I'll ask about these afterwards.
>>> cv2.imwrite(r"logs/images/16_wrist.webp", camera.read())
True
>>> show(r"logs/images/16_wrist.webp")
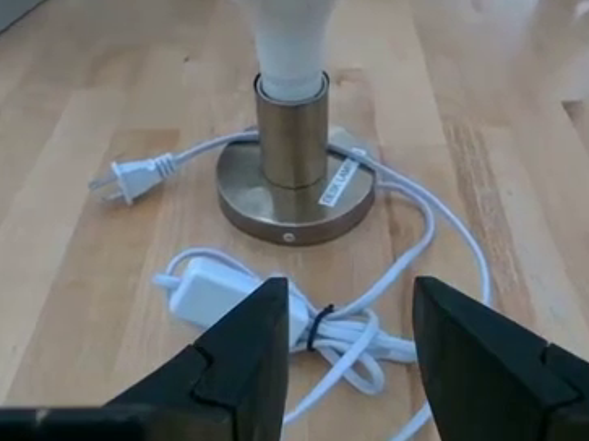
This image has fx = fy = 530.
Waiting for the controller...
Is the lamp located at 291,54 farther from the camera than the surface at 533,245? Nope.
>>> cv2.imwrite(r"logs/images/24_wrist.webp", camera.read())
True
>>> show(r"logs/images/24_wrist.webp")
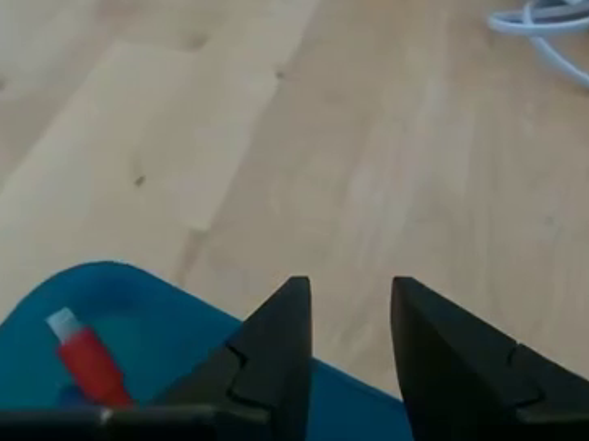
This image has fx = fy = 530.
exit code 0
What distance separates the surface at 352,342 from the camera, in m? About 0.179 m.
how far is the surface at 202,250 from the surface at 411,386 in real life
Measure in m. About 0.124 m.
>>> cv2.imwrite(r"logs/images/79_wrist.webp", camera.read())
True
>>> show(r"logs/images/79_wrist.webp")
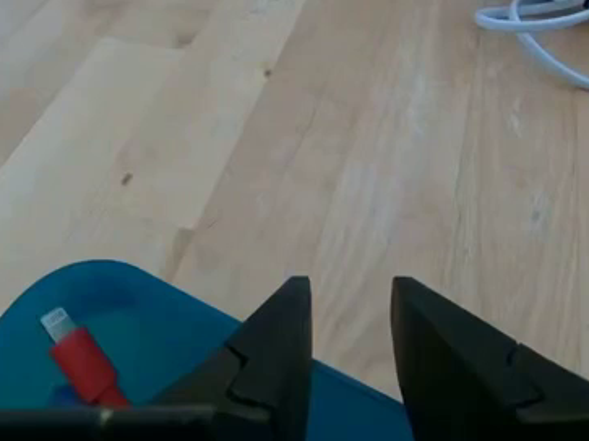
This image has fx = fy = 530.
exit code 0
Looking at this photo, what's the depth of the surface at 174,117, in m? About 0.235 m.
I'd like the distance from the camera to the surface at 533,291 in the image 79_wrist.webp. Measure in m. About 0.184 m.
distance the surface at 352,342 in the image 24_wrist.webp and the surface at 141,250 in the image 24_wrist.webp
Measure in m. About 0.087 m.
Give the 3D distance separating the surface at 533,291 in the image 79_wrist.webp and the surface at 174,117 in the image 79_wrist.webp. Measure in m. About 0.163 m.
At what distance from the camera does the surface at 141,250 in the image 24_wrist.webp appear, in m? About 0.203 m.
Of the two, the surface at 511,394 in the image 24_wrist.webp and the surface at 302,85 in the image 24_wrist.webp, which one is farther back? The surface at 302,85 in the image 24_wrist.webp.
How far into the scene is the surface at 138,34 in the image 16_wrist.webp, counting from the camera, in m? About 0.468 m.
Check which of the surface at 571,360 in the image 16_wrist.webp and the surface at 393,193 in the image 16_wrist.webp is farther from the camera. The surface at 393,193 in the image 16_wrist.webp.
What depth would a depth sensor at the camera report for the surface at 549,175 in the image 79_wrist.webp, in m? About 0.210 m.
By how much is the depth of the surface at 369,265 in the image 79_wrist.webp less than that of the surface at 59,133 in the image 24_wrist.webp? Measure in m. 0.047 m.
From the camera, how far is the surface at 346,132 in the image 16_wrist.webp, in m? About 0.343 m.
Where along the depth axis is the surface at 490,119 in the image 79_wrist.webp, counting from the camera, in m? About 0.227 m.
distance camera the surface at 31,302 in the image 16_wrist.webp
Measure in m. About 0.282 m.
